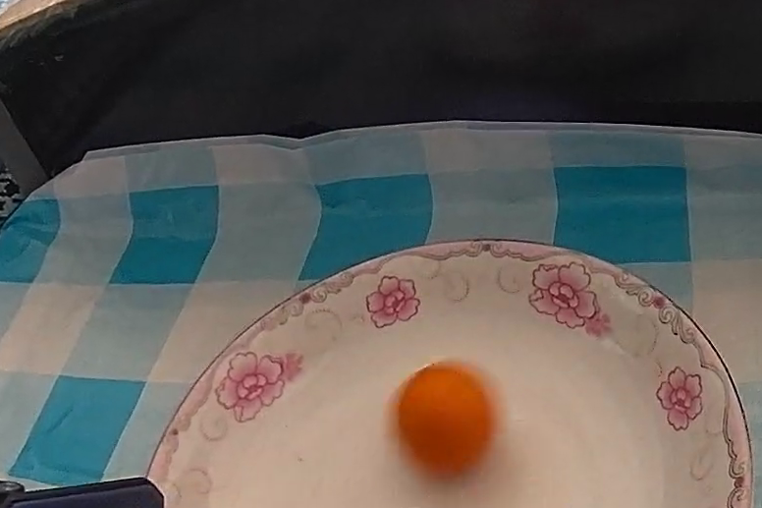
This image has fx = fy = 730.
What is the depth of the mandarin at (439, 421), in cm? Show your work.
Real size: about 3.0 cm
Edge pixels: (401, 441), (490, 396)
Size in the image = sqrt((490 - 401)^2 + (441 - 396)^2) = 100 px
Depth = focal length * real size / size in the image = 730 * 3.0 / 100 = 21.9 cm
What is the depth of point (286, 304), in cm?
25.5
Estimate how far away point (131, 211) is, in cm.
35.1
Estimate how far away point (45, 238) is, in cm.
36.1
